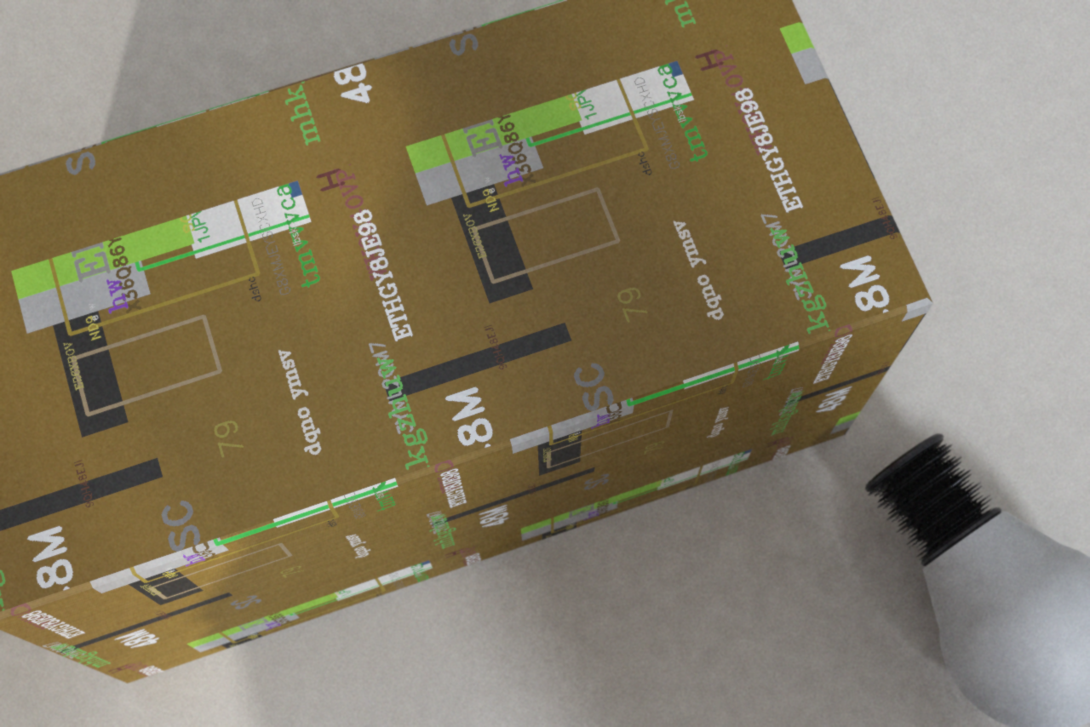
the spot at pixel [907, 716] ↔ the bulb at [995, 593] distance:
33mm
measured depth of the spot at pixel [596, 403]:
205mm
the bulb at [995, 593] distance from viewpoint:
239mm
